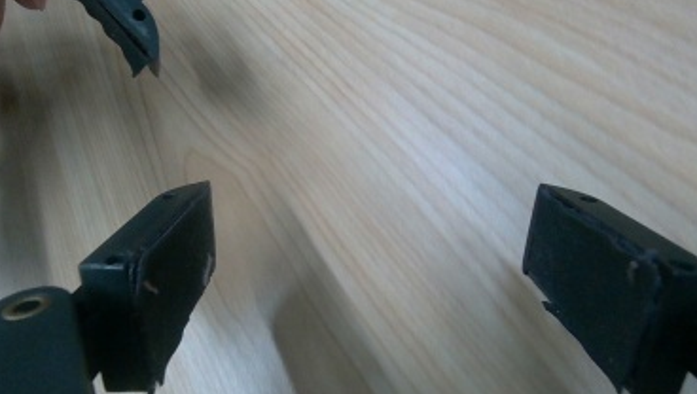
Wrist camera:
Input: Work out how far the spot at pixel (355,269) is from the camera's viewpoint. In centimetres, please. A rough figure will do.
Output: 12 cm
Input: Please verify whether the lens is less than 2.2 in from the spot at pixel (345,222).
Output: no
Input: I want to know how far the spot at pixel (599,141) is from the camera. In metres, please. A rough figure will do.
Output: 0.13 m
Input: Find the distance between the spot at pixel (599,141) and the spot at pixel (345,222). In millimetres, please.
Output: 80 mm
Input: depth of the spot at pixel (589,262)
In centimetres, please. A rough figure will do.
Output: 8 cm
